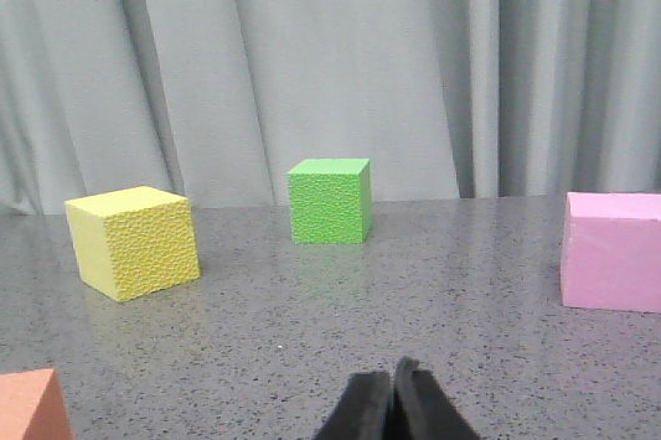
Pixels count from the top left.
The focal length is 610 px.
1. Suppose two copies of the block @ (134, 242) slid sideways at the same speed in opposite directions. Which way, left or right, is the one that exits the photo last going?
Right.
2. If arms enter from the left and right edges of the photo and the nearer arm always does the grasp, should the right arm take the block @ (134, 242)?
No.
